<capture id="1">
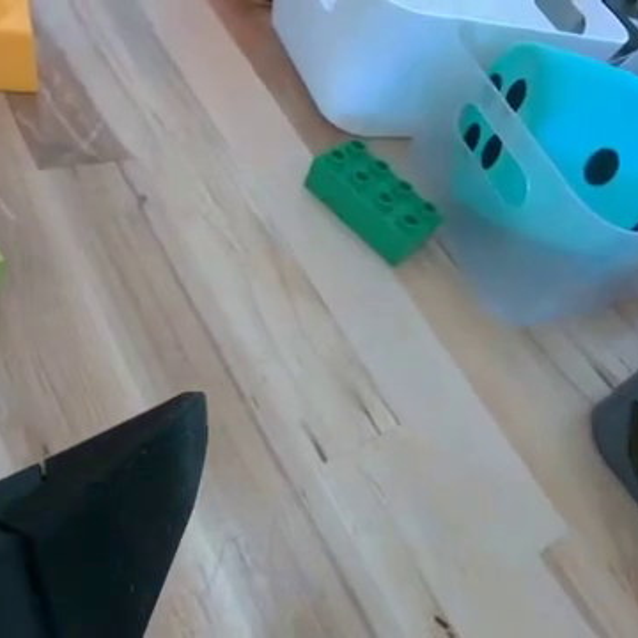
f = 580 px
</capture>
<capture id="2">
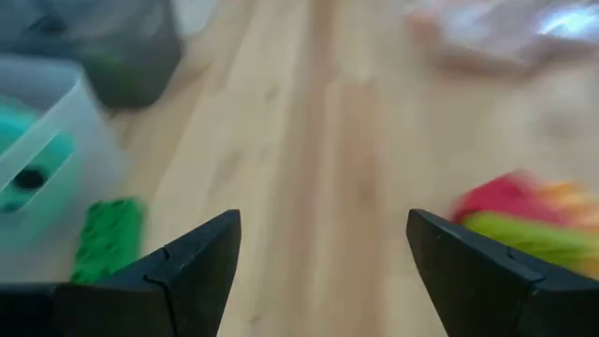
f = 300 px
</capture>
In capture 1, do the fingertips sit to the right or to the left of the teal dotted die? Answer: left
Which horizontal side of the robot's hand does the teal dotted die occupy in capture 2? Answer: left
